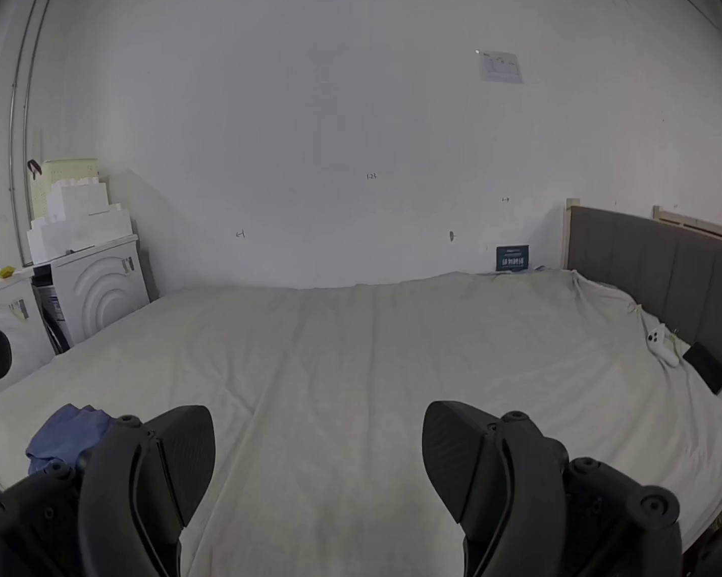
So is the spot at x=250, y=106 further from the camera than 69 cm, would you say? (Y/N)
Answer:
Y
